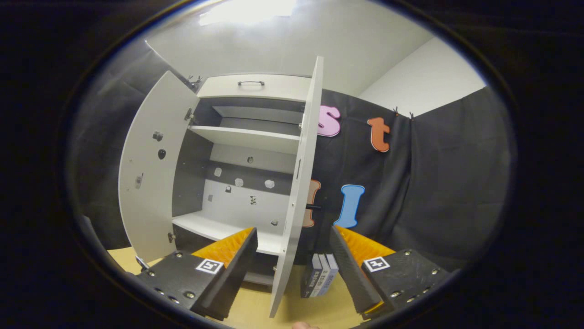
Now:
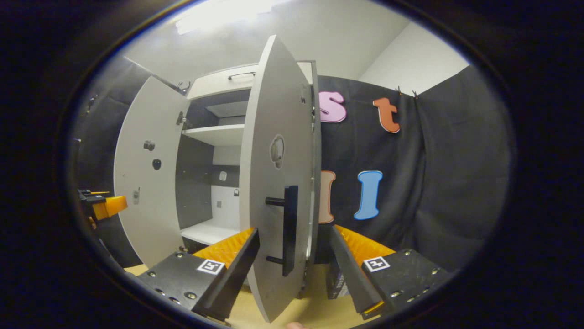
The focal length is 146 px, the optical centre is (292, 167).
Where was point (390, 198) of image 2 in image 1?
[369, 212]
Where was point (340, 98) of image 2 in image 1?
[337, 114]
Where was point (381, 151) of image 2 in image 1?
[367, 167]
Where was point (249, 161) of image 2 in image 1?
moved
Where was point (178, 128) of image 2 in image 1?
[185, 123]
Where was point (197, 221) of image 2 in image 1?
[188, 211]
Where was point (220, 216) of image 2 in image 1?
[209, 209]
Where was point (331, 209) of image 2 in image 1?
[312, 215]
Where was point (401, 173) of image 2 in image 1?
[383, 190]
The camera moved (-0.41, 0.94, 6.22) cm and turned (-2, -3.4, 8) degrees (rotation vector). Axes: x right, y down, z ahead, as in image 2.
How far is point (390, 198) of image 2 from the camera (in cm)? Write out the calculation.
In image 1: (369, 212)
Lens distortion: too large to triangulate
Depth ≈ 63.1 cm
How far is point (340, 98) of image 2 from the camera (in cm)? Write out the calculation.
In image 1: (337, 114)
Lens distortion: too large to triangulate
Depth ≈ 68.5 cm
